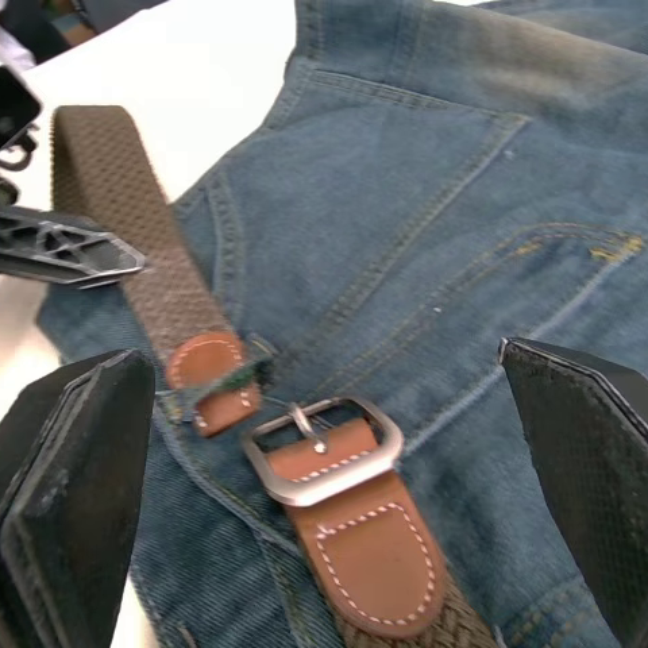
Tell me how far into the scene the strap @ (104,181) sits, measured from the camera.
The depth is 0.237 m.
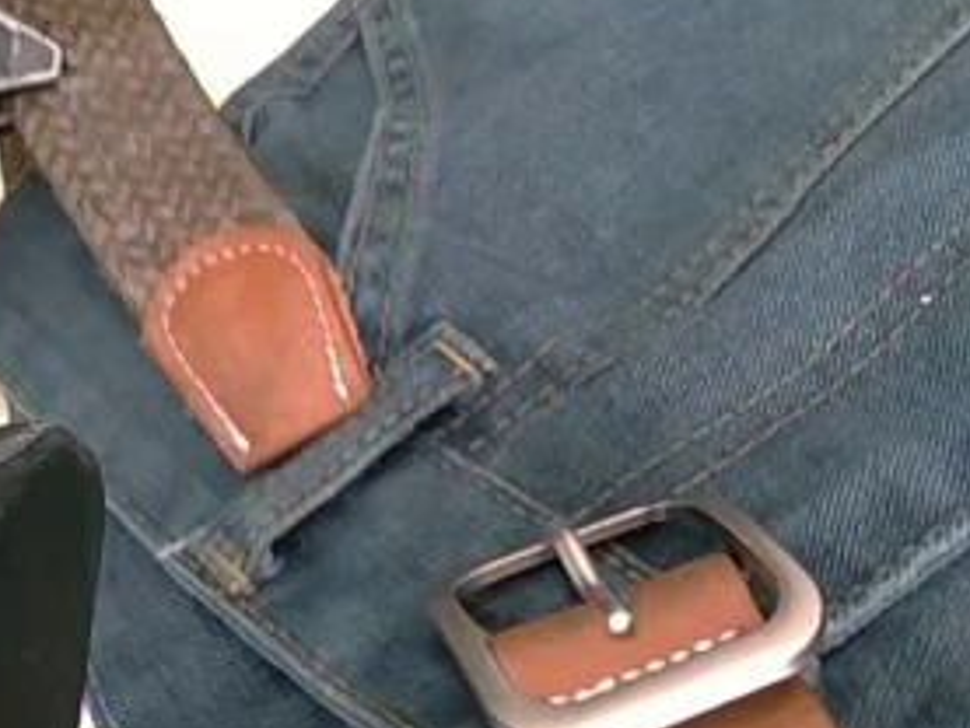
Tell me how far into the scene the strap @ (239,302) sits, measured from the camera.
The depth is 0.213 m.
